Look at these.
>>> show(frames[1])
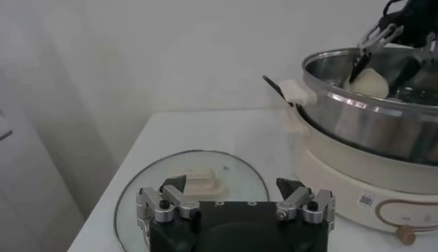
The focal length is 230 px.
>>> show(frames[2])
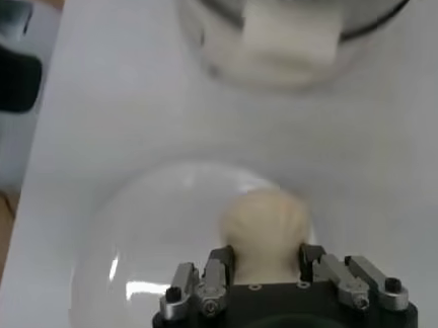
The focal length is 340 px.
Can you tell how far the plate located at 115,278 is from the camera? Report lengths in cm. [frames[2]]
The distance from the camera to the plate located at 115,278 comes out to 42.2 cm.

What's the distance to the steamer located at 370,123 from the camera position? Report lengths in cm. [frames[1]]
Relative to the camera, the steamer located at 370,123 sits at a depth of 29.0 cm.

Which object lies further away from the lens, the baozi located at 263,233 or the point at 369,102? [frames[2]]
Looking at the baozi located at 263,233 and the point at 369,102, the one further back is the point at 369,102.

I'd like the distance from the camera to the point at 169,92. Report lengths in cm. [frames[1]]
From the lens, the point at 169,92 is about 70.3 cm away.

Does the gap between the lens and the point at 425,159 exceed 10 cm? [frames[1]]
Yep.

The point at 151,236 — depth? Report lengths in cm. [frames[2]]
In camera coordinates, the point at 151,236 has a depth of 43.2 cm.

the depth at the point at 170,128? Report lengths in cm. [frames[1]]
The z-distance from the camera to the point at 170,128 is 64.6 cm.

